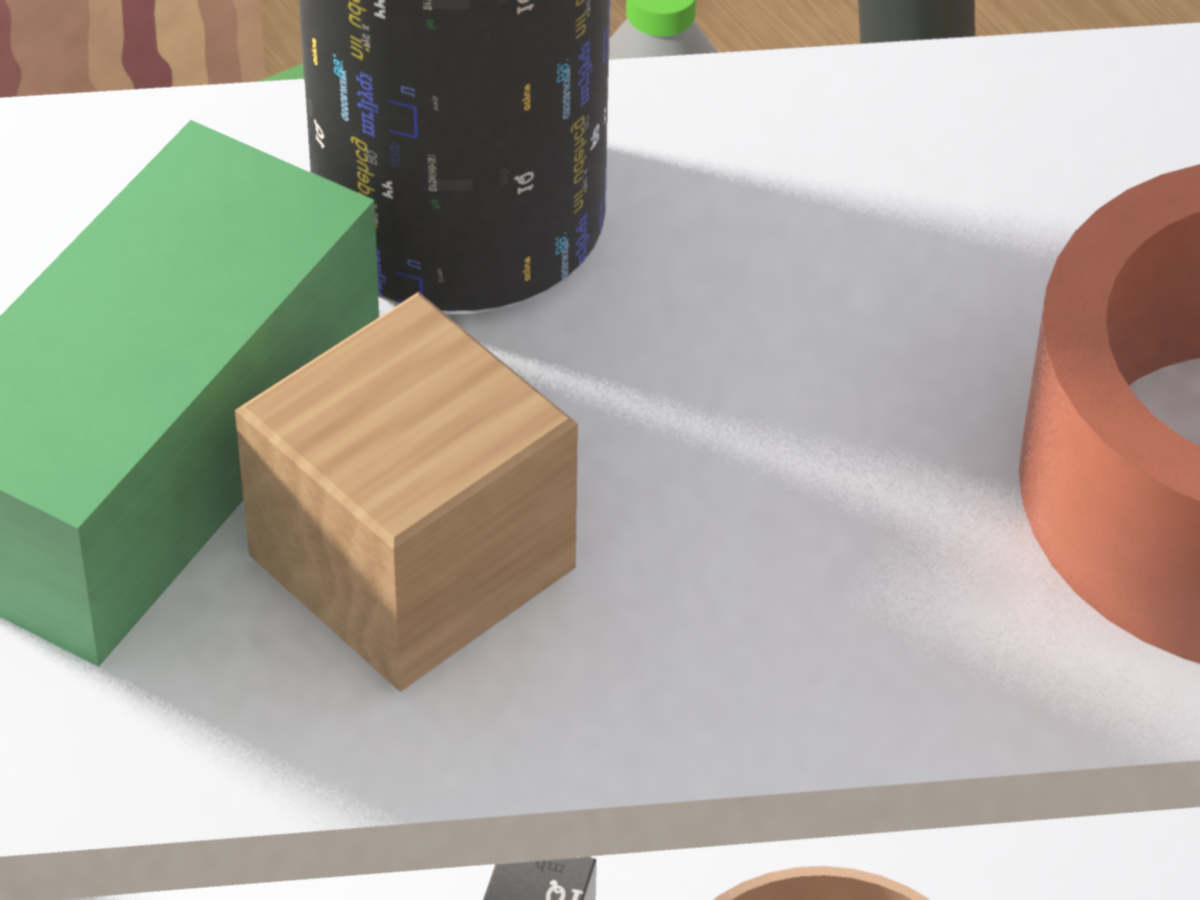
- The block at pixel (160, 373) — depth? (in metres)
= 0.720
- Which is closer to where the photo was taken from, pixel (621, 8) or pixel (621, 50)?
= pixel (621, 50)
- Is pixel (94, 595) or is pixel (957, 98) the farther one from the camera?
= pixel (957, 98)
- camera to the cube at pixel (409, 489) distance pls
(in metres)
= 0.695
